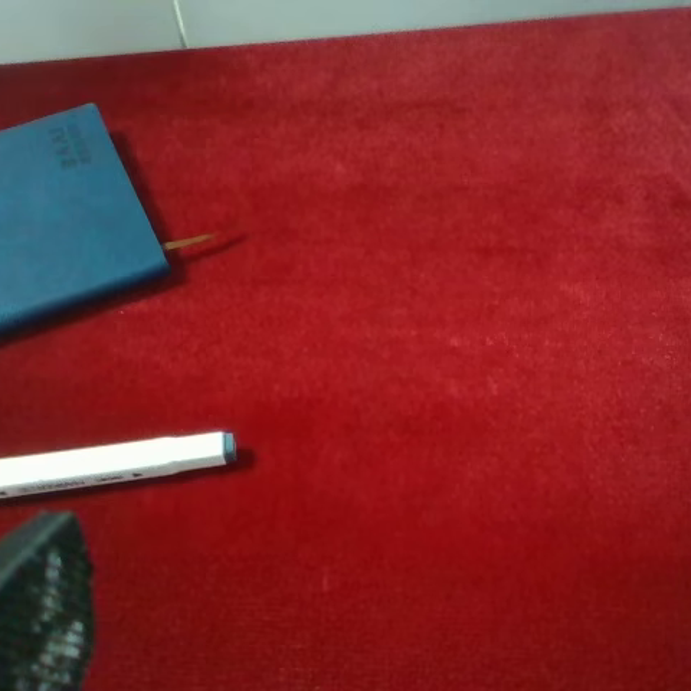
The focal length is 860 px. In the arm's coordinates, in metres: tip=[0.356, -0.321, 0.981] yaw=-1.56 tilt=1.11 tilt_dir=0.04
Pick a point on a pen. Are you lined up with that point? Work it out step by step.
Pen: at (2, 478)
Going straight down, the gripper lands: below the picture
Error right in the picture ≈ -0.193 m
Error up in the picture ≈ 0.166 m
Picture right, in the arm's axes = (cos(yaw), sin(yaw)) = (cos(-1.56), sin(-1.56)) = (0.011, -1.000)
Picture up, in the arm's axes = (-sin(yaw), cos(yaw)) = (1.000, 0.011)
Move = error right * picture right + error up * picture up = -0.193 * (0.011, -1.000) + 0.166 * (1.000, 0.011) = (0.164, 0.195) m
Target = tip + move = (0.356, -0.321) + (0.164, 0.195) = (0.520, -0.126) m
Distance to move = sqrt(0.164^2 + 0.195^2) = 0.255 m
Lined up (within 0.02 m)? 0.255 >= 0.02, so no
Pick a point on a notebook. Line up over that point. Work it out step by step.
Notebook: at (39, 226)
Going straight down, the gripper lands: below the picture
Error right in the picture ≈ -0.216 m
Error up in the picture ≈ 0.332 m
Picture right, in the arm's axes = (cos(yaw), sin(yaw)) = (cos(-1.56), sin(-1.56)) = (0.011, -1.000)
Picture up, in the arm's axes = (-sin(yaw), cos(yaw)) = (1.000, 0.011)
Move = error right * picture right + error up * picture up = -0.216 * (0.011, -1.000) + 0.332 * (1.000, 0.011) = (0.330, 0.220) m
Target = tip + move = (0.356, -0.321) + (0.330, 0.220) = (0.686, -0.101) m
Distance to move = sqrt(0.330^2 + 0.220^2) = 0.397 m
Lined up to begin with (within 0.02 m)? 0.397 >= 0.02, so no
